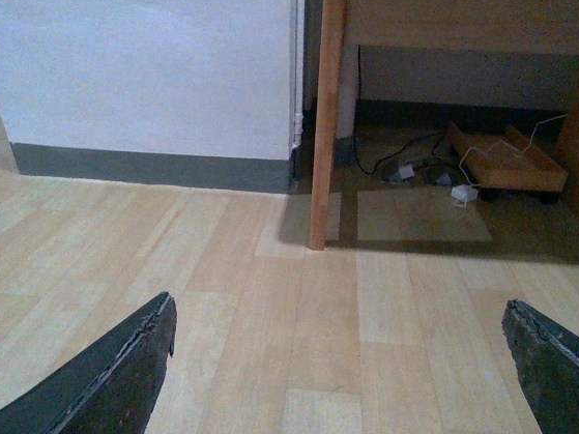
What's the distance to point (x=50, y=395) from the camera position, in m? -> Somewhere near 0.067 m.
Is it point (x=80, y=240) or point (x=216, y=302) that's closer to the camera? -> point (x=216, y=302)
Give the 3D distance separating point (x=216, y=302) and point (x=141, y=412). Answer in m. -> I'd say 0.789 m.
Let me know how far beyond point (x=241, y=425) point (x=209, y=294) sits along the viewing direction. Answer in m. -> It's 0.254 m deeper.
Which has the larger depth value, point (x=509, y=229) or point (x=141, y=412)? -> Farther: point (x=509, y=229)
